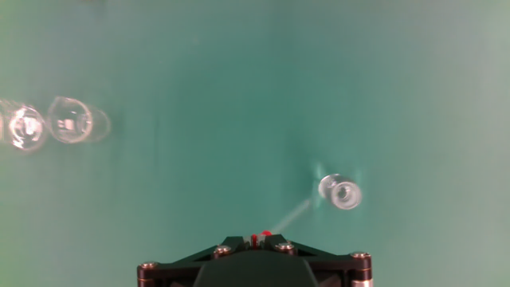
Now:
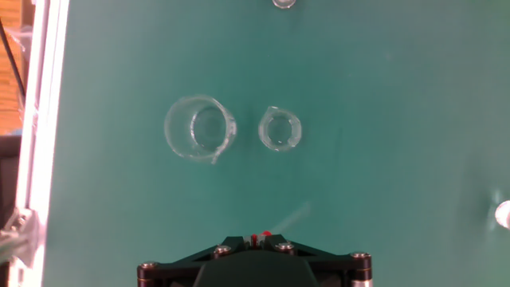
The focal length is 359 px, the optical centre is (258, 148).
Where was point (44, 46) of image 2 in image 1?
out of view
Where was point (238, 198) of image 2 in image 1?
[54, 202]
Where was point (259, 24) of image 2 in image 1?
[57, 17]
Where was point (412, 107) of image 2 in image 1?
[223, 88]
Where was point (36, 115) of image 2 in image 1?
out of view
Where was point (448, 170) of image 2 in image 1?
[266, 148]
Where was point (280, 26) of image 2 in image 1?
[80, 17]
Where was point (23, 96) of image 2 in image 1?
out of view
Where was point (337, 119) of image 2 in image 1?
[149, 108]
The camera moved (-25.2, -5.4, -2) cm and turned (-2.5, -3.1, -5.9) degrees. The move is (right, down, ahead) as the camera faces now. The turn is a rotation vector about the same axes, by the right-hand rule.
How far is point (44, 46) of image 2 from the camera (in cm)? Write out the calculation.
Same point in image 1: out of view, so can't triangulate
Depth by eye ≈ 59.7 cm
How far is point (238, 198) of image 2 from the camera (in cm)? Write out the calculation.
Same point in image 1: (54, 202)
Lens distortion: small
With the camera's turn undone = (54, 202) rotated by (2.5, 3.1, 5.9) degrees = (76, 165)
Disparity in x = 76 - 238 = -162 px
Pixels from centre = 76 - 258 = -182 px
Depth = (focal length * move right - pixels from centre * move ahead) / disparity = (359 * (-25.2) - (-182) * (-2)) / (-162) = (-9046.8 - 364) / (-162) = -9410.8 / (-162) = 58.1 cm
